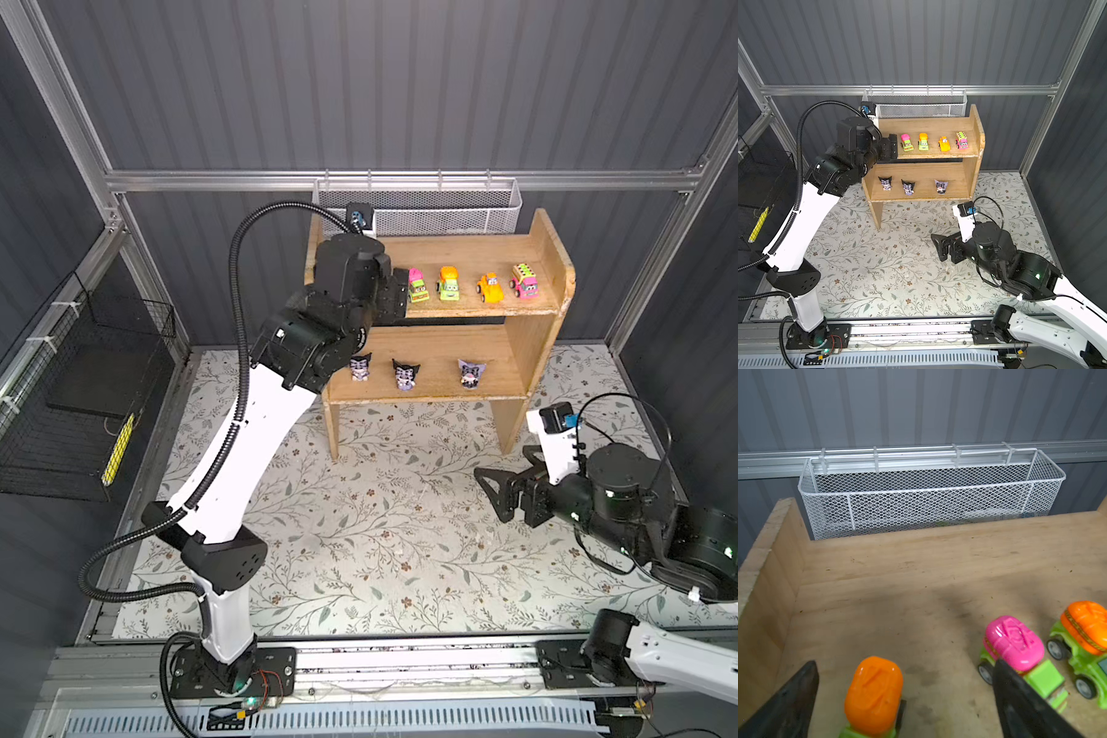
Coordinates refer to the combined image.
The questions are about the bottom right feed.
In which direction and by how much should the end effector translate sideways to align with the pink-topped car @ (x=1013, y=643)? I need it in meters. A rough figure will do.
right by 0.06 meters
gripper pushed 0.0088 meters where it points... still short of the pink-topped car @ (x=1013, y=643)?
yes
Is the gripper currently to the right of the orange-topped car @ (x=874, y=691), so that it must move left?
yes
